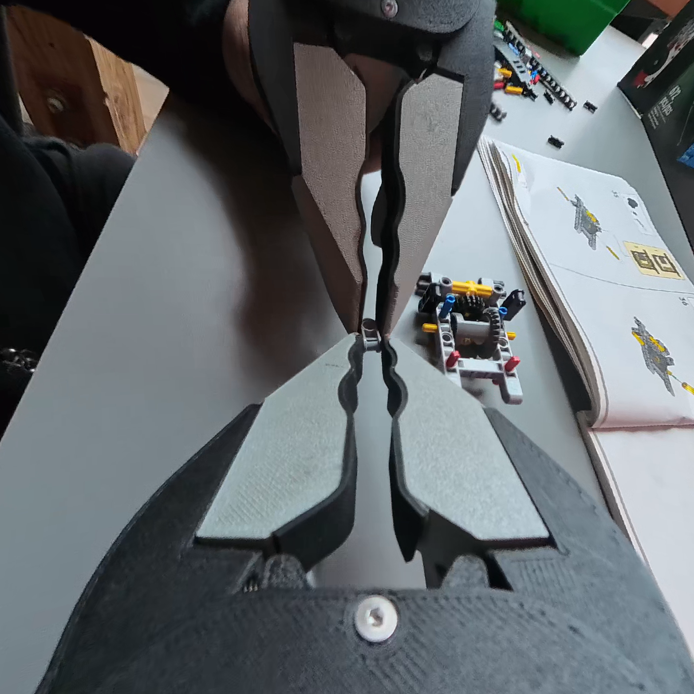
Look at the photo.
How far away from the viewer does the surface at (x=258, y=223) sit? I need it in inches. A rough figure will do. That's 8 in.
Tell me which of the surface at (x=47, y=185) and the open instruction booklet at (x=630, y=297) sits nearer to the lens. That's the surface at (x=47, y=185).
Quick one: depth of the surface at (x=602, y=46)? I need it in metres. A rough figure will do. Somewhere near 0.56 m.
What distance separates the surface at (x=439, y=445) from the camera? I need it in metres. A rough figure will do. About 0.08 m from the camera.
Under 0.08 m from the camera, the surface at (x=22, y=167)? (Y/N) N
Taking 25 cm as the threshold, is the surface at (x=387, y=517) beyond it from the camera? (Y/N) N
